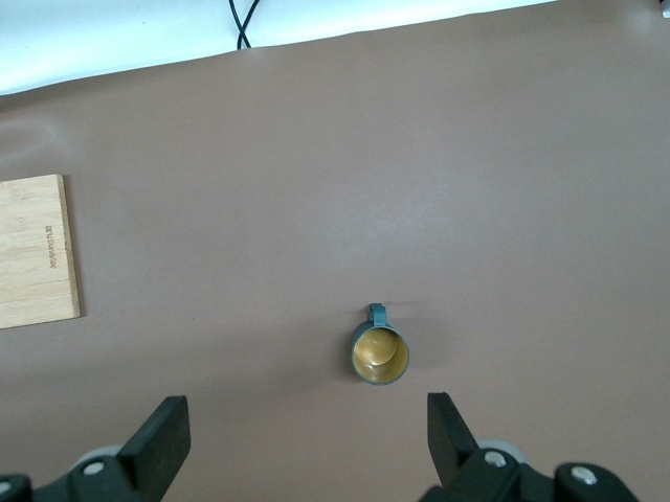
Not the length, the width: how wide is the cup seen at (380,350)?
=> 8.7 centimetres.
